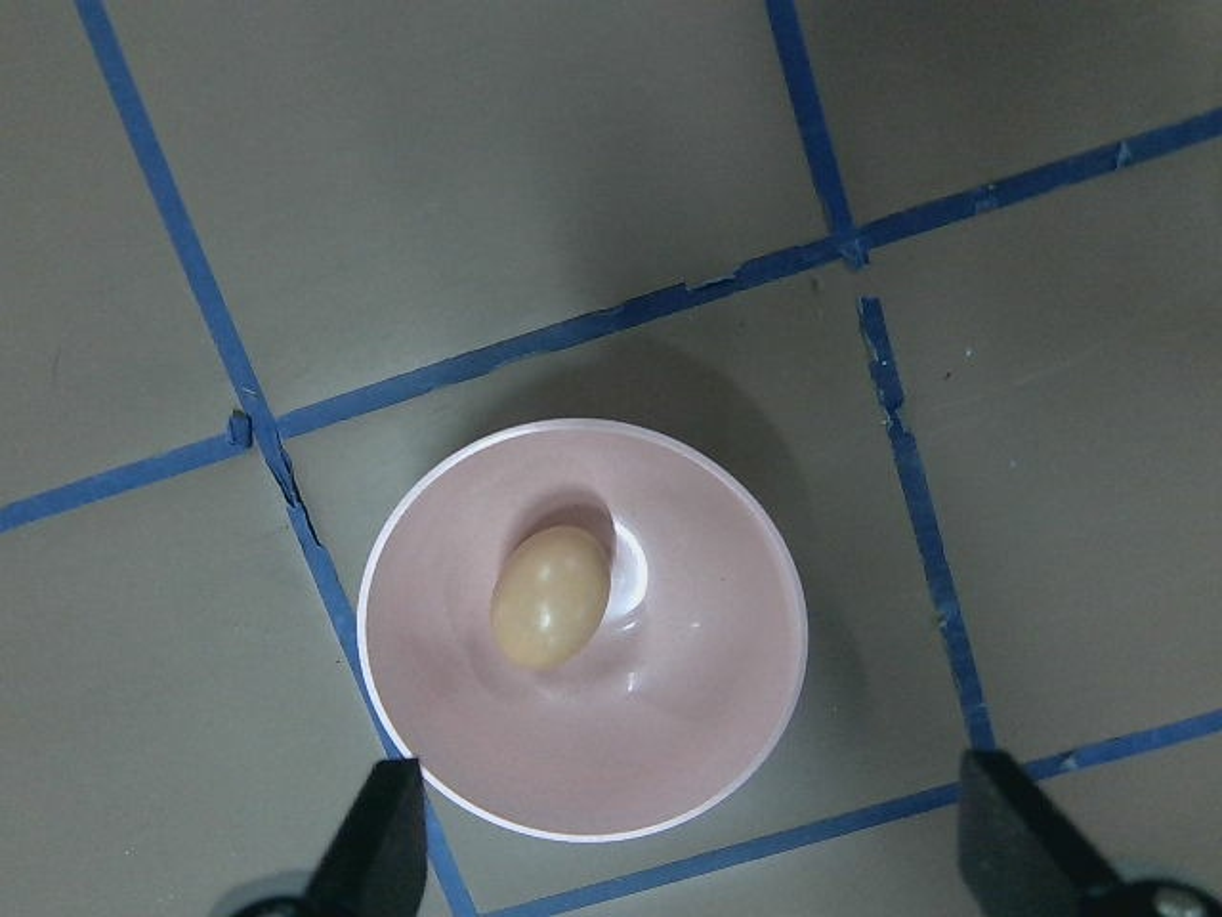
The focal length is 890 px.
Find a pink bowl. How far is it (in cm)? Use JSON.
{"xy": [613, 746], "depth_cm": 33.9}
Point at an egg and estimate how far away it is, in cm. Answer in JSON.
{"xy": [554, 587], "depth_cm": 33.0}
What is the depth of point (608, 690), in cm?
35.3
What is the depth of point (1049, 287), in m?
0.335
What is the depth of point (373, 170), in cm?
33.0
